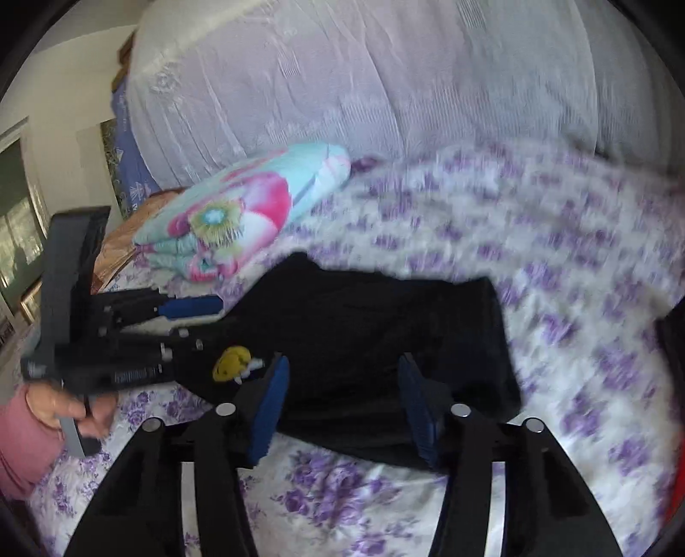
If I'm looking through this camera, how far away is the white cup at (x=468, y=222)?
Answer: No white cup in view, so I can't say.
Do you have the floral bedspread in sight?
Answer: yes
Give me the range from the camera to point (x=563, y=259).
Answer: It's roughly 268 mm from the lens.
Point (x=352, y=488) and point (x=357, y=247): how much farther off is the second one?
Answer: Around 262 mm, I think.
